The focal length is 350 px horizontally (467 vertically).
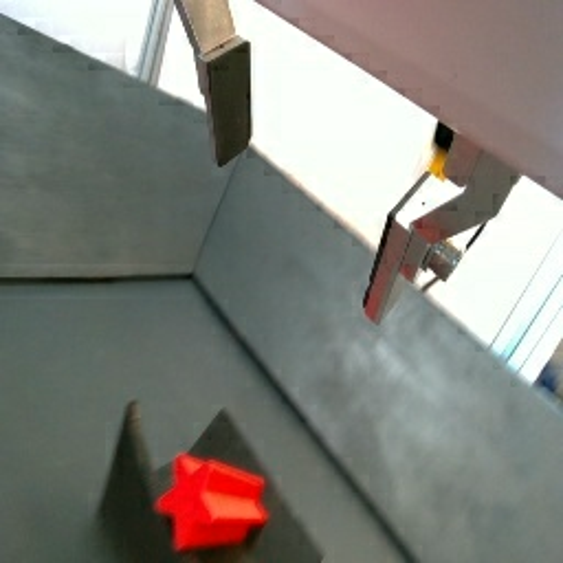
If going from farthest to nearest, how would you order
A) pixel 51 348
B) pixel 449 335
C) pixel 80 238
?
pixel 449 335, pixel 80 238, pixel 51 348

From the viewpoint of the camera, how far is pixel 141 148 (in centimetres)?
45.7

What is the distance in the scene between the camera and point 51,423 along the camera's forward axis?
26.1cm

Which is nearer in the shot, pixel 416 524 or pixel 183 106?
pixel 416 524

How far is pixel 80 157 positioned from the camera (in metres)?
0.394

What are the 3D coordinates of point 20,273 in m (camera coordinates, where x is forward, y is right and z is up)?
(0.339, -0.253, 0.008)

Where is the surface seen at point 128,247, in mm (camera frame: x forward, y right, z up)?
(432, -184, 35)

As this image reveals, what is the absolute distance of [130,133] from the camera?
448mm

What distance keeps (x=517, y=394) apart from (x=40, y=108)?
0.574 metres

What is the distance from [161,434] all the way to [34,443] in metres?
0.094

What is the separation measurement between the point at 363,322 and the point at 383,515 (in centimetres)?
16.9

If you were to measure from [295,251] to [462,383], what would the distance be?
0.809ft

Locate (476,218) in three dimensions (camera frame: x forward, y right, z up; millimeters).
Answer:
(88, 52, 13)

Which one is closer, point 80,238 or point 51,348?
point 51,348

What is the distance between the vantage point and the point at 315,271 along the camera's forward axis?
1.579ft

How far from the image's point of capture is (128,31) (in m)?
0.894

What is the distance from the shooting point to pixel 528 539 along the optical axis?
0.325m

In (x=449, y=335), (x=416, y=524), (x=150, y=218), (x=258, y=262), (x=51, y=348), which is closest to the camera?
(x=51, y=348)

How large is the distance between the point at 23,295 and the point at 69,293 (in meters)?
0.042

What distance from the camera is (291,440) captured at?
1.237 feet

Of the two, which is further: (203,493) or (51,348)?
(51,348)

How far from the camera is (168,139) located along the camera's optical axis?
492 millimetres

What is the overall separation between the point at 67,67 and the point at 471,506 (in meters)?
0.565
